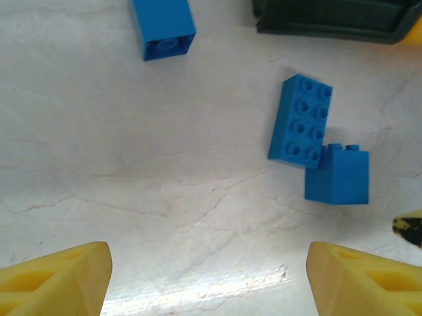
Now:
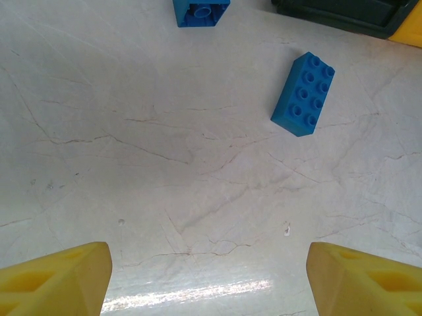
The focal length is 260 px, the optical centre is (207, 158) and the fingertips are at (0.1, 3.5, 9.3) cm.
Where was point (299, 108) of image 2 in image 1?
[297, 147]
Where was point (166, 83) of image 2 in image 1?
[134, 129]
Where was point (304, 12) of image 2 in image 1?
[290, 29]
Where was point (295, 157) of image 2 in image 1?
[290, 193]
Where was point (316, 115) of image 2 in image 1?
[317, 149]
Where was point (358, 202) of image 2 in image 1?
[367, 232]
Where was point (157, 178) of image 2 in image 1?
[131, 236]
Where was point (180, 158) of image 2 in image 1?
[157, 210]
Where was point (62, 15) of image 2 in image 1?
[8, 67]
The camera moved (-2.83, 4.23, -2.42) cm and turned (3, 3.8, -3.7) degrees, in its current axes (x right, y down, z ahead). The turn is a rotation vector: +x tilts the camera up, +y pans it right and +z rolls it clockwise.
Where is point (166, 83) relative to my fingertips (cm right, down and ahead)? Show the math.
In image 1: (134, 129)
Lens distortion: small
With the camera's turn undone = (134, 129) rotated by (-3, -3.8, 3.7) degrees = (117, 137)
Disparity in y = 137 - 83 = 54 px
Pixels from centre = 137 - 158 = -21 px
Depth = (focal length * move down - pixels from centre * move ahead) / disparity = (260 * 4.23 - (-21) * (-2.42)) / 54 = (1099.8 - 50.82) / 54 = 1048.98 / 54 = 19.4 cm
Right of the camera = (x - centre x) * depth / focal length = (166 - 207) * 19.4 / 260 = -3.1 cm
Down from the camera = (y - centre y) * depth / focal length = (83 - 158) * 19.4 / 260 = -5.6 cm
From the fingertips = (right, down, depth) - fingertips = (-3.1, -5.6, 19.4) - (0.1, 3.5, 9.3) = (-3.2, -9.1, 10.1) cm
Between the fingers? no
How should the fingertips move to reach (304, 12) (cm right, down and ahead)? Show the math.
In image 1: (290, 29)
Lens distortion: small
With the camera's turn undone = (290, 29) rotated by (-3, -3.8, 3.7) degrees = (277, 53)
Disparity in y = 53 - 12 = 41 px
Pixels from centre = 53 - 158 = -105 px
Depth = (focal length * move down - pixels from centre * move ahead) / disparity = (260 * 4.23 - (-105) * (-2.42)) / 41 = (1099.8 - 254.1) / 41 = 845.7 / 41 = 20.6 cm
Right of the camera ~ 7.8 cm
Down from the camera ~ -11.8 cm
From the fingertips = (right, down, depth) - fingertips = (7.8, -11.8, 20.6) - (0.1, 3.5, 9.3) = (7.7, -15.3, 11.3) cm
Between the fingers? no
